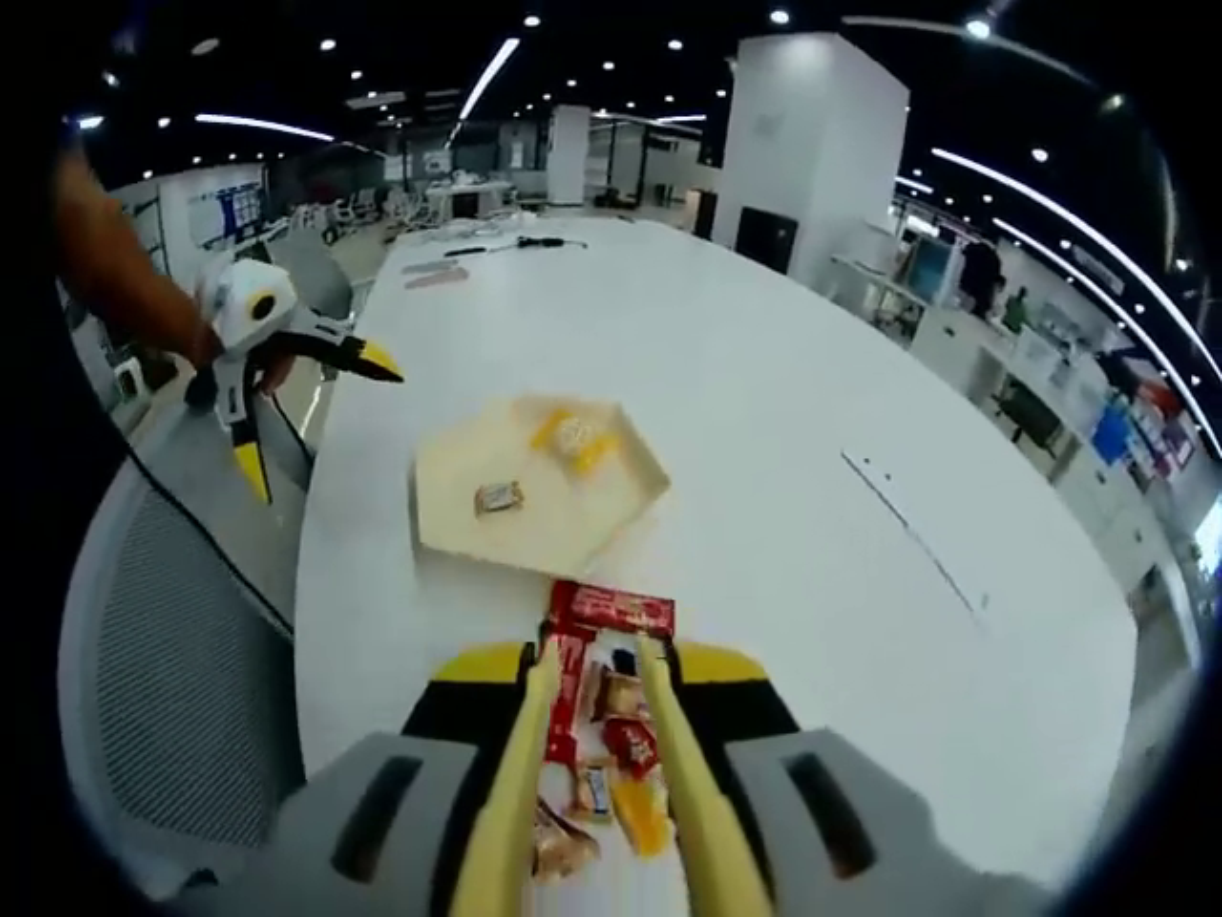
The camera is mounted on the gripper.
The true width of the cream hexagonal tray is 0.204 m.
Checking the cream hexagonal tray against the red packet at pixel column 587, row 606, the farther from the camera turns out to be the cream hexagonal tray.
The small snack at pixel column 493, row 497 sits 0.321 m from the camera.
The actual distance between the red packet at pixel column 587, row 606 and the small snack at pixel column 493, row 497 is close to 0.122 m.
